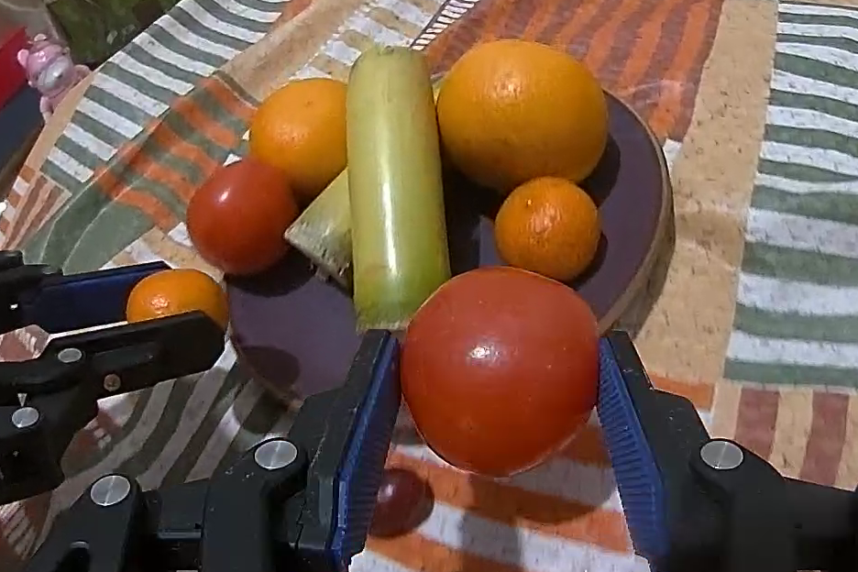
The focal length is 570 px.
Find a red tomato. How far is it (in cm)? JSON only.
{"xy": [500, 366], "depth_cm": 10.5}
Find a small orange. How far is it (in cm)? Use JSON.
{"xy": [546, 229], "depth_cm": 18.6}
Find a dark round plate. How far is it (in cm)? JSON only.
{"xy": [297, 337], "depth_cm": 21.3}
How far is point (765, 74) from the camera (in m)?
0.247
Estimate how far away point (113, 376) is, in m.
0.116
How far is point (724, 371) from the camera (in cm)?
17.2
